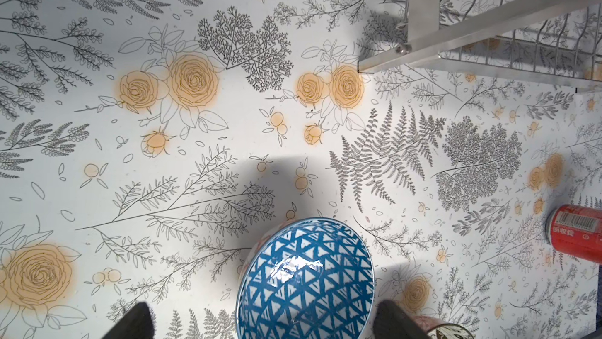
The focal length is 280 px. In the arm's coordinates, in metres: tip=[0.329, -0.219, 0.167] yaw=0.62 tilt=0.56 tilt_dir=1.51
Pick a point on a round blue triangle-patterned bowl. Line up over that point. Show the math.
Round blue triangle-patterned bowl: at (307, 287)
Where the gripper would land: (195, 212)
Error right in the picture ≈ 0.099 m
Error up in the picture ≈ -0.072 m
Picture right, in the arm's axes = (cos(yaw), sin(yaw)) = (cos(0.62), sin(0.62)) = (0.814, 0.581)
Picture up, in the arm's axes = (-sin(yaw), cos(yaw)) = (-0.581, 0.814)
Move = error right × picture right + error up × picture up = 0.099 × (0.814, 0.581) + (-0.072) × (-0.581, 0.814) = (0.122, -0.001) m
New position = tip + move = (0.329, -0.219) + (0.122, -0.001) = (0.451, -0.220) m
Length of the move = √(0.122² + (-0.001)²) = 0.122 m
Lined up before moving (within 0.02 m)? 0.122 ≥ 0.02, so no
